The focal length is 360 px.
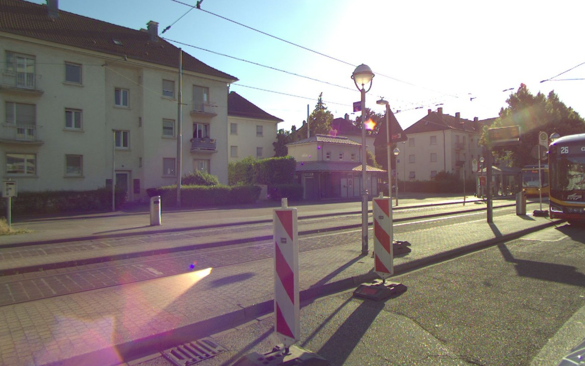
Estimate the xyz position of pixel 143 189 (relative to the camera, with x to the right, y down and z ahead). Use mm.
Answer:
(-10822, 456, 26192)

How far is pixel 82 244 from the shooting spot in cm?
981

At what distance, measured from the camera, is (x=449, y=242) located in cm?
840

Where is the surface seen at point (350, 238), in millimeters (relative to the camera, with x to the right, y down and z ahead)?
(1578, 1468, 10106)

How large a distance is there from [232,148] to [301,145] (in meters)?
14.0

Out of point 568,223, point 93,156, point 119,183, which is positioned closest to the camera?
point 568,223

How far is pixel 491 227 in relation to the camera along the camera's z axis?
11.2 metres

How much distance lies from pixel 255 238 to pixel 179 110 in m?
20.6

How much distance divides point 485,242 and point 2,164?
24.5 metres

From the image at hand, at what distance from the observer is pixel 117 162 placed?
83.6 ft

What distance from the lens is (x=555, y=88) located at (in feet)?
192

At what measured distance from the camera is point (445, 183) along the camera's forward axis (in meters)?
52.9

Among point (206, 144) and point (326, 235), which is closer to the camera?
point (326, 235)

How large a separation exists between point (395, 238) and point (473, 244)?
1.72 metres

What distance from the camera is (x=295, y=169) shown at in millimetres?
31903

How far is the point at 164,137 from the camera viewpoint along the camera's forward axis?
27.2m

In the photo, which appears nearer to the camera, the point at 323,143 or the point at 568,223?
the point at 568,223

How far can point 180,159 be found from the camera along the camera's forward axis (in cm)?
2346

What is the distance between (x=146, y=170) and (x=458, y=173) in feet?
144

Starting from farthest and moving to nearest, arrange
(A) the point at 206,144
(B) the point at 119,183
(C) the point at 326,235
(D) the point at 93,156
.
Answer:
(A) the point at 206,144 > (B) the point at 119,183 > (D) the point at 93,156 > (C) the point at 326,235

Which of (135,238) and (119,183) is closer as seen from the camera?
(135,238)

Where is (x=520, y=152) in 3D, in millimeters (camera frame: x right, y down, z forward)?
(31271, -4115, 51038)

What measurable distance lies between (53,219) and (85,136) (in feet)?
26.7
